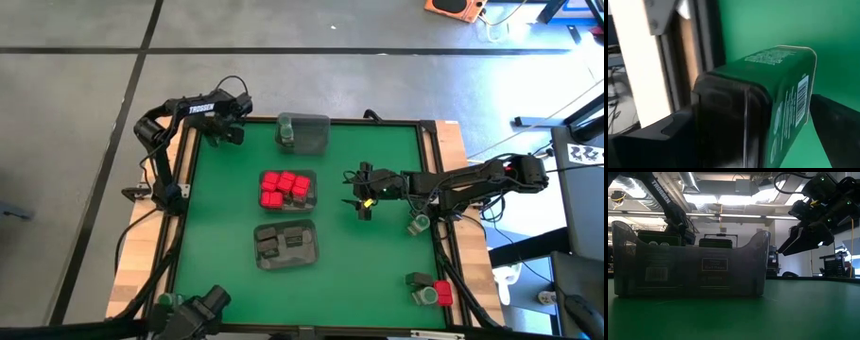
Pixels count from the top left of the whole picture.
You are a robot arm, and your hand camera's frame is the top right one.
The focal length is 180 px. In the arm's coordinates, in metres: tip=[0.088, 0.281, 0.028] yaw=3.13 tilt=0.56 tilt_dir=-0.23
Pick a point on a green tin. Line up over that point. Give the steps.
Green tin: at (777, 100)
Spot straight below the gripper: (759, 103)
Offset right in the image ≈ 0.023 m
Offset up in the image ≈ 0.017 m
Image right, in the arm's axes = (cos(yaw), sin(yaw)) = (cos(3.13), sin(3.13)) = (-1.000, 0.012)
Image up, in the arm's axes = (-sin(yaw), cos(yaw)) = (-0.012, -1.000)
Move = offset right * image right + offset up * image up = 0.023 * (-1.000, 0.012) + 0.017 * (-0.012, -1.000) = (-0.023, -0.017) m
Goal = tip + move = (0.088, 0.281) + (-0.023, -0.017) = (0.065, 0.264) m
Length of the move = sqrt((-0.023)^2 + (-0.017)^2) = 0.029 m
Already lined up (within 0.02 m)? 0.029 >= 0.02, so no
